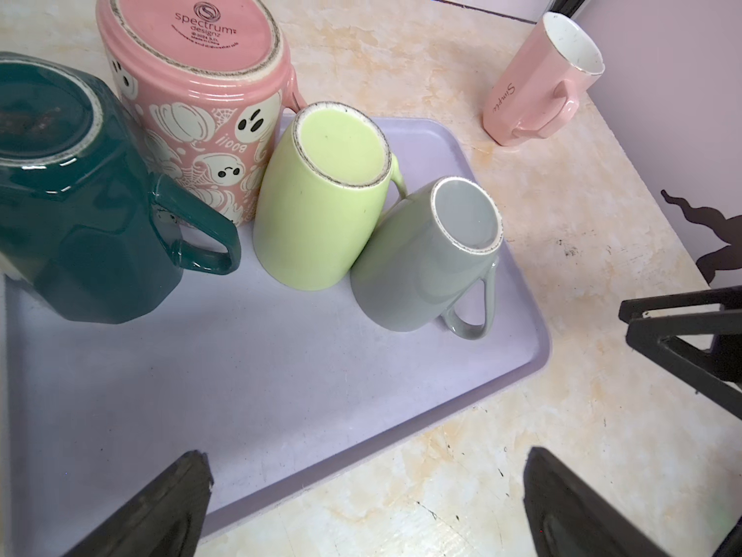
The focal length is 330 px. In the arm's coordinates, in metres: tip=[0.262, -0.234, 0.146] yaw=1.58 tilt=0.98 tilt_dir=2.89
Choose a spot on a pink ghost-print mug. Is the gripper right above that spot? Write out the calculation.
Pink ghost-print mug: at (198, 102)
Where the gripper would land: (288, 464)
Offset right in the image ≈ -0.073 m
Offset up in the image ≈ 0.138 m
Image right, in the arm's axes = (cos(yaw), sin(yaw)) = (cos(1.58), sin(1.58)) = (-0.009, 1.000)
Image up, in the arm's axes = (-sin(yaw), cos(yaw)) = (-1.000, -0.009)
Move = offset right · image right + offset up · image up = -0.073 · (-0.009, 1.000) + 0.138 · (-1.000, -0.009) = (-0.137, -0.074) m
New position = tip + move = (0.262, -0.234) + (-0.137, -0.074) = (0.125, -0.308) m
Length of the move = √((-0.137)² + (-0.074)²) = 0.156 m
Lined up (within 0.02 m)? 0.156 ≥ 0.02, so no
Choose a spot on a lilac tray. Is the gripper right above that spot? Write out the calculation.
Lilac tray: at (243, 388)
Where the gripper would land: (288, 464)
Offset right in the image ≈ -0.034 m
Offset up in the image ≈ 0.040 m
Image right, in the arm's axes = (cos(yaw), sin(yaw)) = (cos(1.58), sin(1.58)) = (-0.009, 1.000)
Image up, in the arm's axes = (-sin(yaw), cos(yaw)) = (-1.000, -0.009)
Move = offset right · image right + offset up · image up = -0.034 · (-0.009, 1.000) + 0.040 · (-1.000, -0.009) = (-0.040, -0.034) m
New position = tip + move = (0.262, -0.234) + (-0.040, -0.034) = (0.222, -0.268) m
Length of the move = √((-0.040)² + (-0.034)²) = 0.052 m
Lined up (within 0.02 m)? 0.052 ≥ 0.02, so no
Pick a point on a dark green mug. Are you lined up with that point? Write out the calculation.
Dark green mug: at (39, 204)
Where the gripper would land: (288, 464)
Offset right in the image ≈ -0.112 m
Offset up in the image ≈ 0.078 m
Image right, in the arm's axes = (cos(yaw), sin(yaw)) = (cos(1.58), sin(1.58)) = (-0.009, 1.000)
Image up, in the arm's axes = (-sin(yaw), cos(yaw)) = (-1.000, -0.009)
Move = offset right · image right + offset up · image up = -0.112 · (-0.009, 1.000) + 0.078 · (-1.000, -0.009) = (-0.077, -0.113) m
New position = tip + move = (0.262, -0.234) + (-0.077, -0.113) = (0.185, -0.347) m
Length of the move = √((-0.077)² + (-0.113)²) = 0.137 m
Lined up (within 0.02 m)? 0.137 ≥ 0.02, so no
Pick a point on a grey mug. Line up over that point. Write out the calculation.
Grey mug: at (428, 255)
Where the gripper would land: (288, 464)
Offset right in the image ≈ 0.058 m
Offset up in the image ≈ 0.102 m
Image right, in the arm's axes = (cos(yaw), sin(yaw)) = (cos(1.58), sin(1.58)) = (-0.009, 1.000)
Image up, in the arm's axes = (-sin(yaw), cos(yaw)) = (-1.000, -0.009)
Move = offset right · image right + offset up · image up = 0.058 · (-0.009, 1.000) + 0.102 · (-1.000, -0.009) = (-0.103, 0.057) m
New position = tip + move = (0.262, -0.234) + (-0.103, 0.057) = (0.159, -0.177) m
Length of the move = √((-0.103)² + 0.057²) = 0.118 m
Lined up to begin with (within 0.02 m)? 0.118 ≥ 0.02, so no
